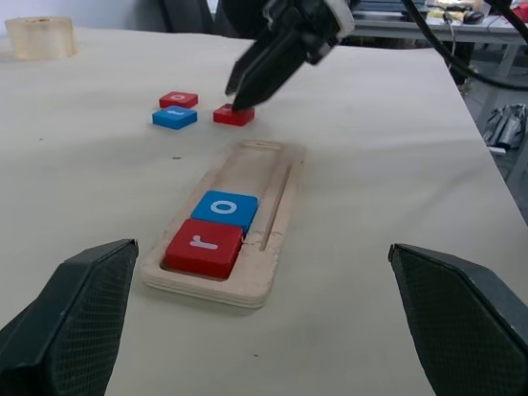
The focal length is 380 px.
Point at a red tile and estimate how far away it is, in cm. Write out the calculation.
Pixel: (184, 99)
Edges: (160, 99), (197, 99)
Span in pixels = 197 - 160 = 37 px
Real span: about 4.0 cm
Depth = focal length * real span / span in pixels = 380 * 4.0 / 37 = 41.1 cm
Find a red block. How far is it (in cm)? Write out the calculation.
Pixel: (205, 248)
Edges: (170, 242), (238, 254)
Span in pixels = sqrt((238 - 170)^2 + (254 - 242)^2) = 69 px
Real span: about 3.5 cm
Depth = focal length * real span / span in pixels = 380 * 3.5 / 69 = 19.3 cm
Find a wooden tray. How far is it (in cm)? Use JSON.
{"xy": [262, 169], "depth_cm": 28.7}
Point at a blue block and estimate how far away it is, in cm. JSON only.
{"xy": [217, 206], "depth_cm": 22.0}
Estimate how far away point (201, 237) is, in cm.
19.4
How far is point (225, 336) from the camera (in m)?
0.163
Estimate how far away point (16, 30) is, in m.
0.574
